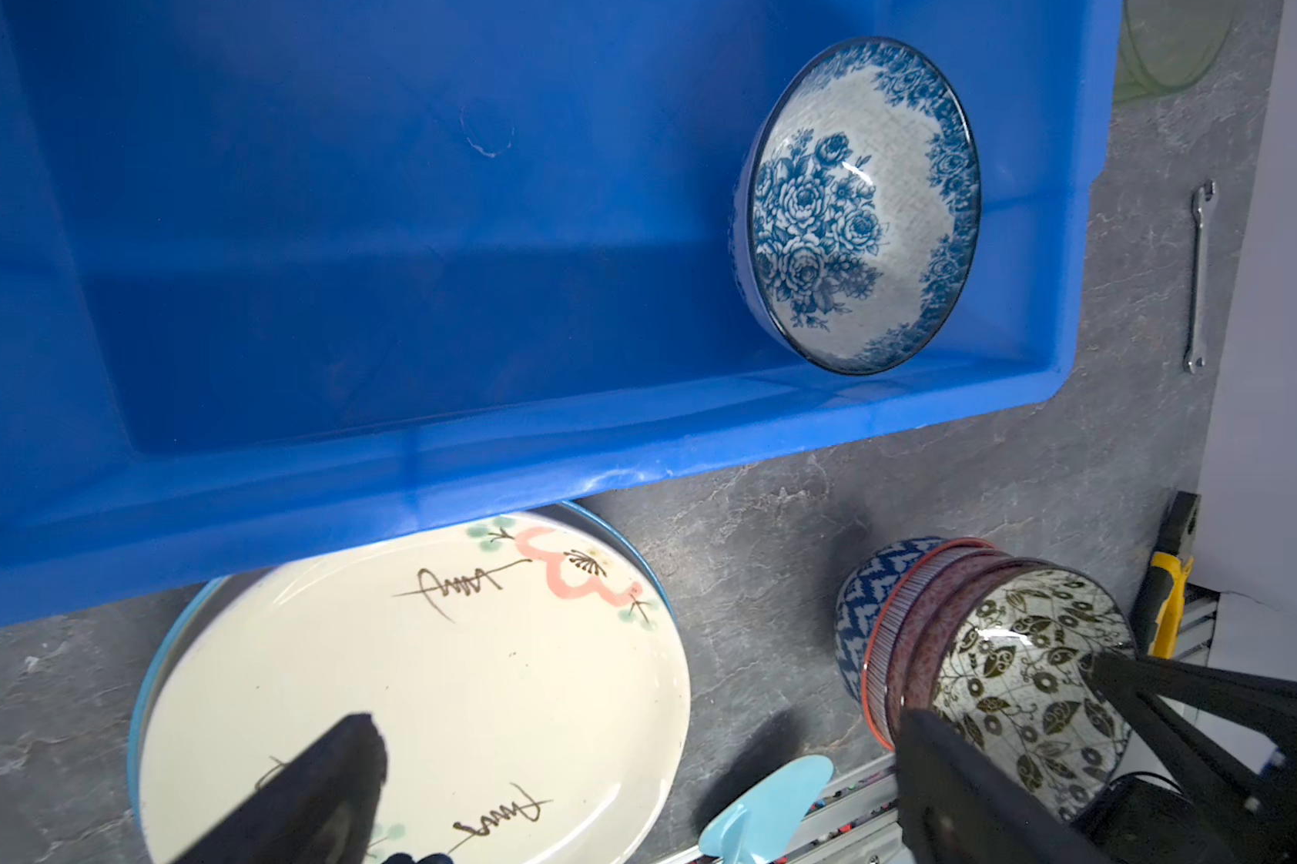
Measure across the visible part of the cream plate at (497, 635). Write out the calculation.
Physical size ≈ 19.5 cm
Opposite edges: (149, 716), (688, 716)
Apparent size = 688 - 149 = 539 px
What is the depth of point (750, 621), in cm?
30.3
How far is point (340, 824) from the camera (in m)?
0.084
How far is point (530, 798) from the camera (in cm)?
23.6
